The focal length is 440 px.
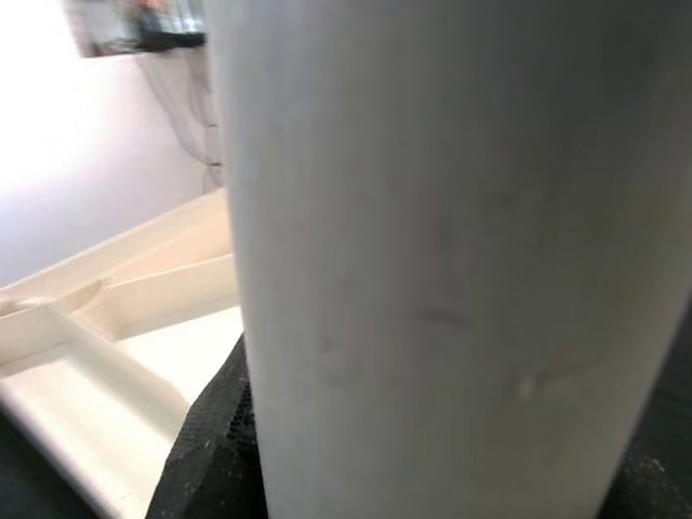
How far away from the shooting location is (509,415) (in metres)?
0.053

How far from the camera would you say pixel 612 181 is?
42 millimetres

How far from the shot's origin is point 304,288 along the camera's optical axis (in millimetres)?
51

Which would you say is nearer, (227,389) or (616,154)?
(616,154)

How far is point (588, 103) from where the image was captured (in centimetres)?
3.9

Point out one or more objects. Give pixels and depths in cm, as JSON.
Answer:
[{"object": "leg", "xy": [433, 260], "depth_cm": 4.5}]

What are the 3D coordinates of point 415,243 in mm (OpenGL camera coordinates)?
(7, 2, -44)

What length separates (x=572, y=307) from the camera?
4.7 centimetres

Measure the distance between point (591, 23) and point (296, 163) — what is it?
0.098 feet

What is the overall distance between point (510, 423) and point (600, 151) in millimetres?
33

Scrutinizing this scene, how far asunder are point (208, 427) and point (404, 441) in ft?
0.096

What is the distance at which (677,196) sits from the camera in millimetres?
44

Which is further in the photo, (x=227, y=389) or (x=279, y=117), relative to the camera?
(x=227, y=389)

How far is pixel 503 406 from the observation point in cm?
5.2

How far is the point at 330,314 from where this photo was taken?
5.0 cm

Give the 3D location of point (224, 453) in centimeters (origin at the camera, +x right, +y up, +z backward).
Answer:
(-1.7, -2.7, -6.0)
